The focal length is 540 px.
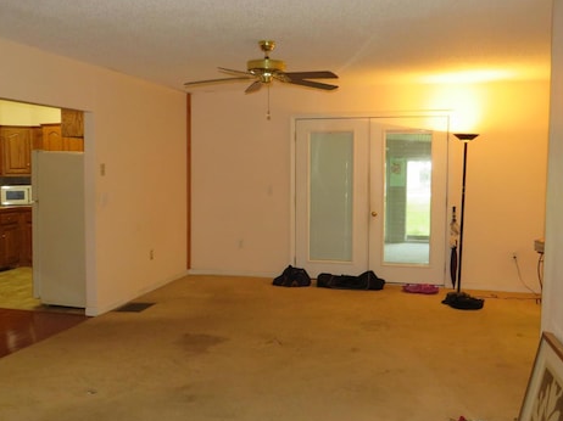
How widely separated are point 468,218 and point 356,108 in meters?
1.88

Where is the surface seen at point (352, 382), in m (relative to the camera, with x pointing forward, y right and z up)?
(3.66, 0.48, -1.17)

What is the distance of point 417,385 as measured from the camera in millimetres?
3626

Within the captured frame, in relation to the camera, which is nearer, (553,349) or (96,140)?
(553,349)

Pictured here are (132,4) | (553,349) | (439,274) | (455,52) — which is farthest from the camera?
(439,274)

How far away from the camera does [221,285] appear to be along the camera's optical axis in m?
6.62

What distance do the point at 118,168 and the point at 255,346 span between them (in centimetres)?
248

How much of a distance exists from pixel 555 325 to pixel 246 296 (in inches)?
150

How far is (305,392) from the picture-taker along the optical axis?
11.5ft

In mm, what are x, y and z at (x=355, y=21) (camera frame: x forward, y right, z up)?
(3683, 501, 1290)

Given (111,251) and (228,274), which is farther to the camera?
(228,274)

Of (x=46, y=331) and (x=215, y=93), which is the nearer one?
(x=46, y=331)

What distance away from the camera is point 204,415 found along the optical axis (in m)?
3.17

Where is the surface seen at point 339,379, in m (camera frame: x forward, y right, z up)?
(3.72, 0.40, -1.16)

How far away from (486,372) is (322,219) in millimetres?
3378

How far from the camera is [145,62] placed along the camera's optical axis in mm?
5026

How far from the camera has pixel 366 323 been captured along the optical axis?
5038 millimetres

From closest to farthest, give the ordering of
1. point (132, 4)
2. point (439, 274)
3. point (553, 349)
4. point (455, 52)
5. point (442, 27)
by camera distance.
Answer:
1. point (553, 349)
2. point (132, 4)
3. point (442, 27)
4. point (455, 52)
5. point (439, 274)

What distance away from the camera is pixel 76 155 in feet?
17.8

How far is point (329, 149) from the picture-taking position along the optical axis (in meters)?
6.81

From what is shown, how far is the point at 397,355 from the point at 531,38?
2657 millimetres

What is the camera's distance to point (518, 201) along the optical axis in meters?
6.30

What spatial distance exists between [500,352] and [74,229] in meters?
4.14
